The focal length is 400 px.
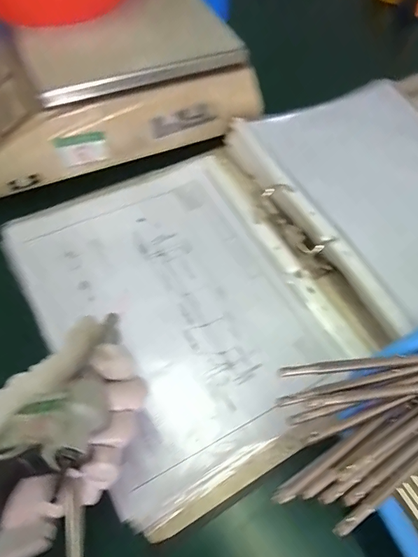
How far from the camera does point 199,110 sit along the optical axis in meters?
0.452

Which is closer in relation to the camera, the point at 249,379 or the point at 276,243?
the point at 249,379

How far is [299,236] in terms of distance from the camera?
0.406 meters

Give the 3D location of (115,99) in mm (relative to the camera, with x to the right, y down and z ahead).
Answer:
(-88, -169, 410)

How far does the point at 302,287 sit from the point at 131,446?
20.9cm

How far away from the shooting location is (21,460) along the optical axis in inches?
7.74

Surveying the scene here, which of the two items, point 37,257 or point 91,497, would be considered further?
point 37,257

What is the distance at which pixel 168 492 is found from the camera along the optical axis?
27.9cm

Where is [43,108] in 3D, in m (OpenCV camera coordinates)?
(-0.147, -0.151, 0.389)

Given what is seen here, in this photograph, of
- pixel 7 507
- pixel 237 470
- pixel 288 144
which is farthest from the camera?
pixel 288 144

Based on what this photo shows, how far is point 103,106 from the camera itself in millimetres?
410

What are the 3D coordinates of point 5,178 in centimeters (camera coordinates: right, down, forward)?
(-19.6, -9.5, 42.0)

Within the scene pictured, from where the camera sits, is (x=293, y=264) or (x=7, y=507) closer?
(x=7, y=507)

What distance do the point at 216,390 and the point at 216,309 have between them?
0.078 meters

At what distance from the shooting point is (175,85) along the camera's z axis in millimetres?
423

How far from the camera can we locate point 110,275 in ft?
1.279

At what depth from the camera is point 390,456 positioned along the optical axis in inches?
9.00

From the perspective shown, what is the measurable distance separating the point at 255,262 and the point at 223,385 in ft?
0.428

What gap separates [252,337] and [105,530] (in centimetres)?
20.8

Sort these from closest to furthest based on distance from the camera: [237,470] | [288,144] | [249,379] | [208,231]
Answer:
[237,470], [249,379], [208,231], [288,144]

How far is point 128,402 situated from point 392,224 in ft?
1.155

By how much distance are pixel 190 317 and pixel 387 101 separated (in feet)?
1.074

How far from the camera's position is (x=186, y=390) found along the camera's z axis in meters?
0.323
